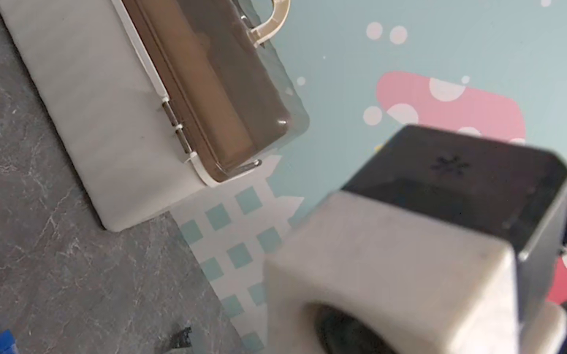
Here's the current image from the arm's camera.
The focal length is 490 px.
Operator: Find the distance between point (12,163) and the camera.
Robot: 15.6 inches.
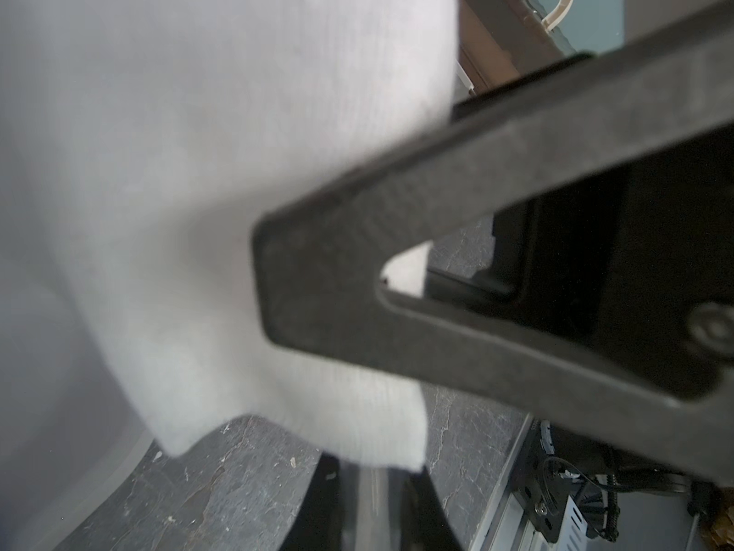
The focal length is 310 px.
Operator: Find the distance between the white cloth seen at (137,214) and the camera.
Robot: 1.8 inches.
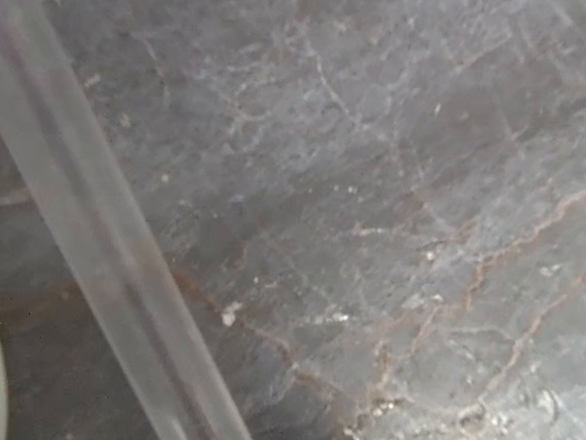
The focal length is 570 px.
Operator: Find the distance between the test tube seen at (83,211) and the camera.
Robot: 4.0 inches.
